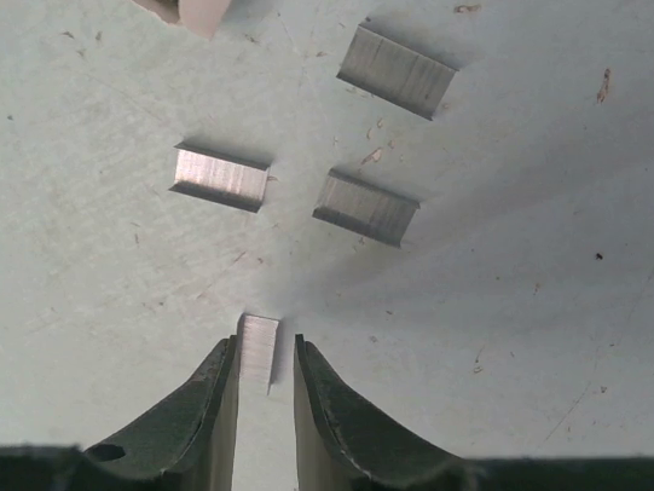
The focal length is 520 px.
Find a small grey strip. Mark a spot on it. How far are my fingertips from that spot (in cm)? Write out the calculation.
Where the fingertips would meet: at (264, 349), depth ≈ 14.9 cm
Small grey strip: at (385, 67), depth ≈ 12.8 cm
Ahead = object depth - fingertip depth = 12.8 - 14.9 = -2.1 cm
Right of the fingertips ≈ 3.0 cm
Down from the fingertips ≈ -7.2 cm
Distance = √(ahead² + right² + down²) = √((-2.1)² + 3.0² + (-7.2)²) = 8.1 cm
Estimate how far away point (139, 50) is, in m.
0.136
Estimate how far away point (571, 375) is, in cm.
15.7
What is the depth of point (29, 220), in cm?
16.6
